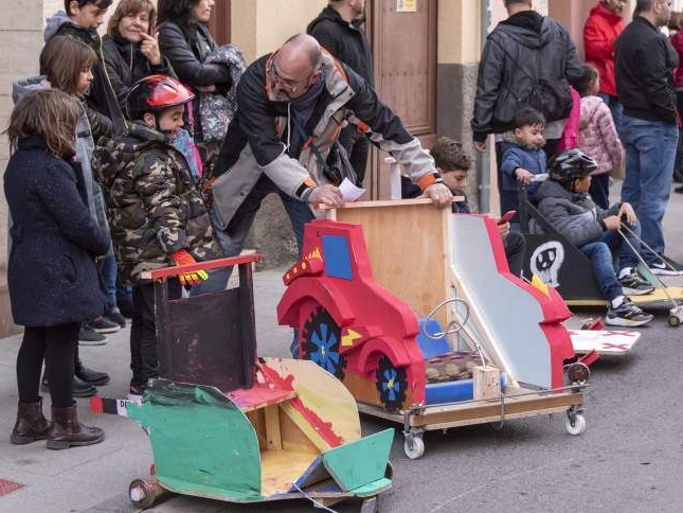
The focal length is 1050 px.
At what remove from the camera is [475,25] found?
10.7 m

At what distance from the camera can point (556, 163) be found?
692 centimetres

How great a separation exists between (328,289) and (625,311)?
271 centimetres

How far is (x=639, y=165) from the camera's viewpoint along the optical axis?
855cm

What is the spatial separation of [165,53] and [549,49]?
294cm

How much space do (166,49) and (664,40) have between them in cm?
399

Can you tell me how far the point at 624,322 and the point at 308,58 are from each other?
2.97 metres

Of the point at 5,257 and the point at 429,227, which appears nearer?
the point at 429,227

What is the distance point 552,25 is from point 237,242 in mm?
3625

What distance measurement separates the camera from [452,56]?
10496 mm

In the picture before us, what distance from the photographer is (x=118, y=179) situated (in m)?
4.93

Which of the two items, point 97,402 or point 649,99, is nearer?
point 97,402

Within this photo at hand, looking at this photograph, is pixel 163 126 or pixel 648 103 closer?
pixel 163 126

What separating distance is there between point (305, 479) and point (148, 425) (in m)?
0.66

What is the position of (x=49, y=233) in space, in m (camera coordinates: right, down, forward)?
(-1.26, -0.10, 4.54)

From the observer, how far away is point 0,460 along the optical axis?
4533 millimetres

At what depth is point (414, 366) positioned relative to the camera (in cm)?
442

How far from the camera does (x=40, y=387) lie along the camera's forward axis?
5545 mm

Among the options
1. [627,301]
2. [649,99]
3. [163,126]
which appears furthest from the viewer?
[649,99]

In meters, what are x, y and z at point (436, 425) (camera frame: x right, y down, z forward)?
(0.41, 0.72, 4.48)

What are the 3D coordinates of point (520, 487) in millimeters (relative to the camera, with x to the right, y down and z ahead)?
(726, 934, 4247)

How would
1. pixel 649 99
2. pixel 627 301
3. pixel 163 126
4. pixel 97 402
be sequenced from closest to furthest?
pixel 97 402
pixel 163 126
pixel 627 301
pixel 649 99

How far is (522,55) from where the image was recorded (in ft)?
25.6
